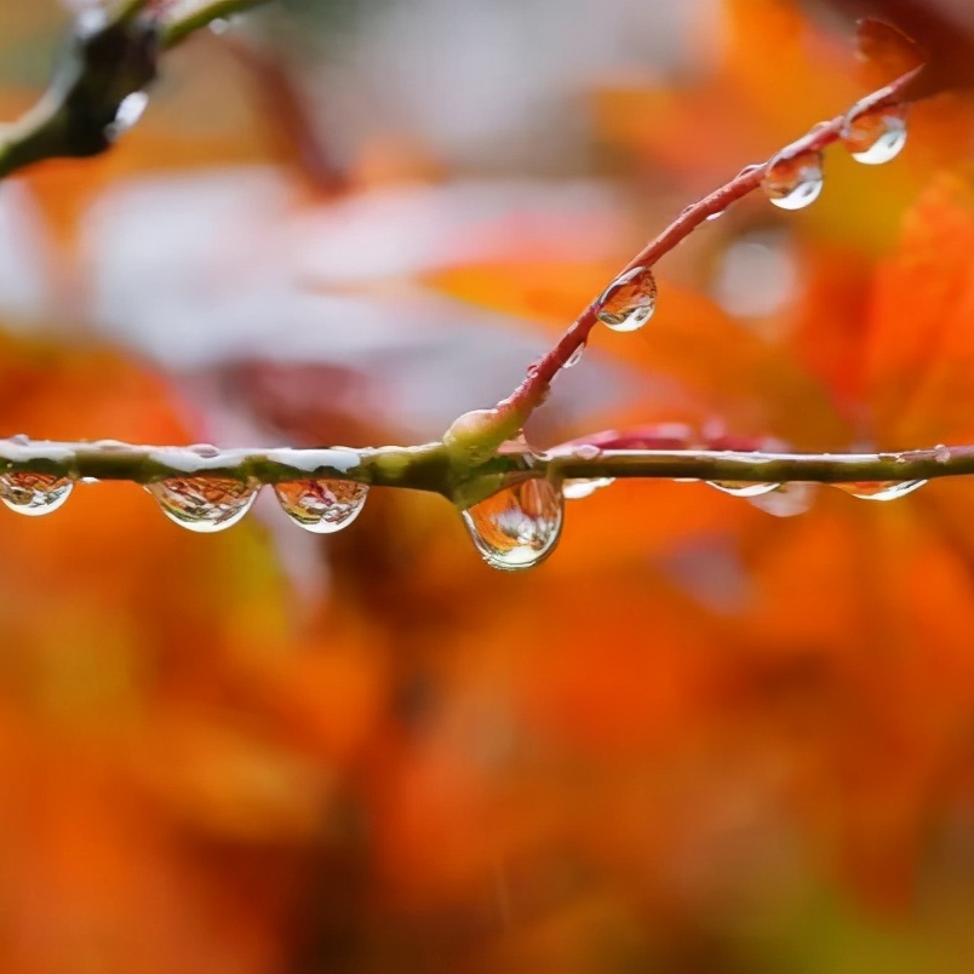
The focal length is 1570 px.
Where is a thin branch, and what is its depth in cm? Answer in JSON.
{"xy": [659, 248], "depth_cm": 7.3}
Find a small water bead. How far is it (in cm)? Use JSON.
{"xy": [204, 502], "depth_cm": 7.3}
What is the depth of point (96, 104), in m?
0.069
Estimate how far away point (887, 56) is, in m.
0.091
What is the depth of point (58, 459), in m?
0.067
